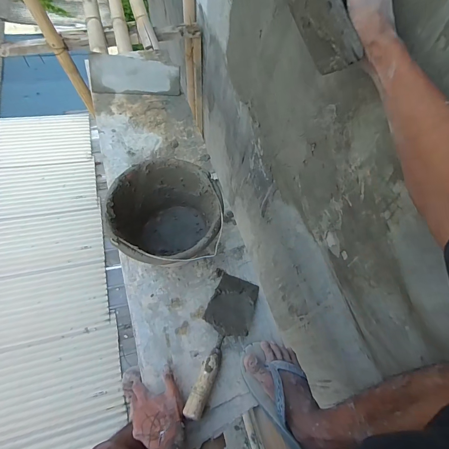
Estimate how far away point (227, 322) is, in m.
0.569
